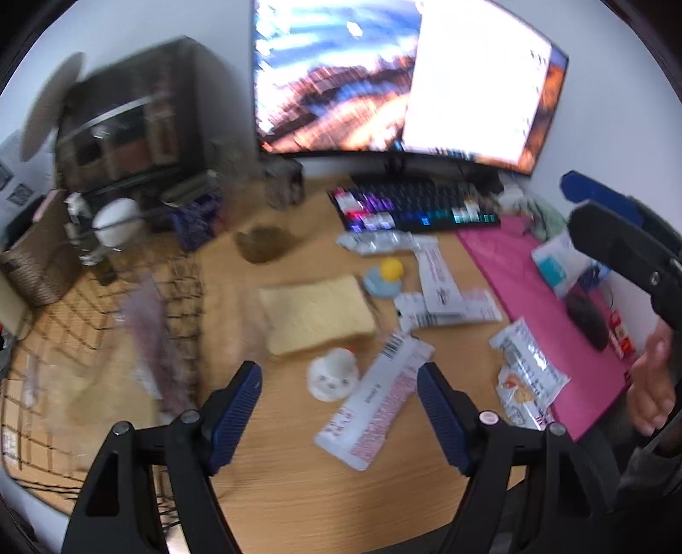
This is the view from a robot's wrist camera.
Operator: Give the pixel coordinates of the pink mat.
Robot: (533, 281)
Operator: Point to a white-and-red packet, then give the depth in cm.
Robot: (375, 403), 22.0 centimeters
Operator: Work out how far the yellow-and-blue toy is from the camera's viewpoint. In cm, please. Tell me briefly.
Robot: About 29.2 centimeters from the camera.
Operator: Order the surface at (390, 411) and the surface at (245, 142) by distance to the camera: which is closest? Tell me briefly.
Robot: Looks like the surface at (390, 411).
